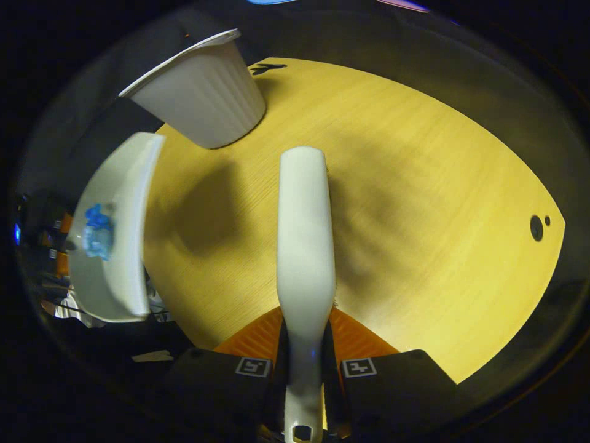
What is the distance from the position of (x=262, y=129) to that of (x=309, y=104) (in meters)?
0.090

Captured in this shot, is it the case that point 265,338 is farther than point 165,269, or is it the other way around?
point 165,269

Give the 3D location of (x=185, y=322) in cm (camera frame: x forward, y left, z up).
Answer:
(22.9, 17.0, -17.2)

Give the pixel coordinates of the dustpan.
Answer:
(121,240)

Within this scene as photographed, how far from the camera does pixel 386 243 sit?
0.189 meters

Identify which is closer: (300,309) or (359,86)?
(300,309)

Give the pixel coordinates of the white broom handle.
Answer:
[305, 234]

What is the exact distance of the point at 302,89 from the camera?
282mm

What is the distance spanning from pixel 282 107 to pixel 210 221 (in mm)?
237

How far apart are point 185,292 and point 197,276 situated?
0.133 ft

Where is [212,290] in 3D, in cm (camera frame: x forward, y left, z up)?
(22.7, 10.9, -10.1)

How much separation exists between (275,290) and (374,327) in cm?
12.2

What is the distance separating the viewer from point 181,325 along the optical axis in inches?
9.04

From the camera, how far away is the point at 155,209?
0.286 meters

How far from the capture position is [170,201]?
27.9 cm

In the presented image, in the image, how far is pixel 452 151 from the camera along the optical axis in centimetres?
19.1

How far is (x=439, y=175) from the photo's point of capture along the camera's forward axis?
0.190 meters

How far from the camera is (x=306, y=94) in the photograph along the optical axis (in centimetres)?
27.6

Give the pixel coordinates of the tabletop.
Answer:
(431, 215)

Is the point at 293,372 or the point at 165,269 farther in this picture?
the point at 165,269

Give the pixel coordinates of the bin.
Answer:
(204, 92)
